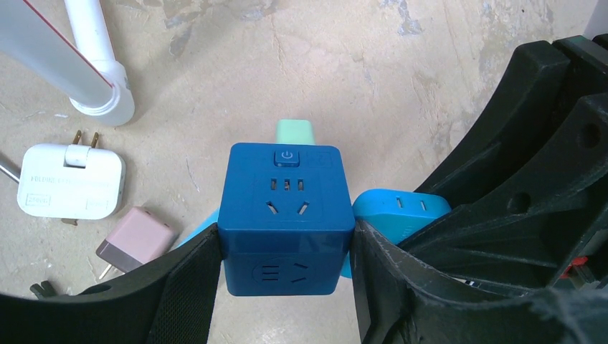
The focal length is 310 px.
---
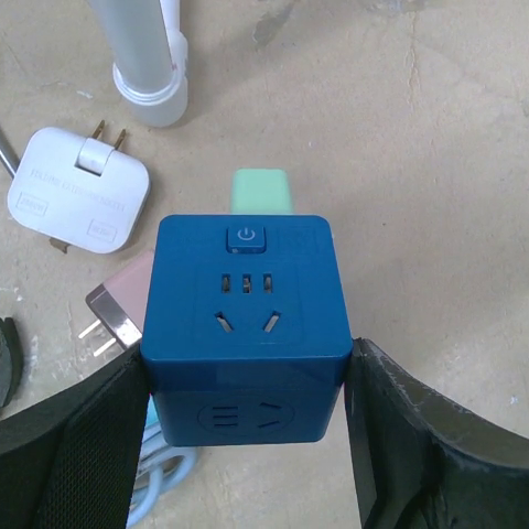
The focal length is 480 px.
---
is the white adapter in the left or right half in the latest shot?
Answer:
Left.
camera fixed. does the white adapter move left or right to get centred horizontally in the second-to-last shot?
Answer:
Right.
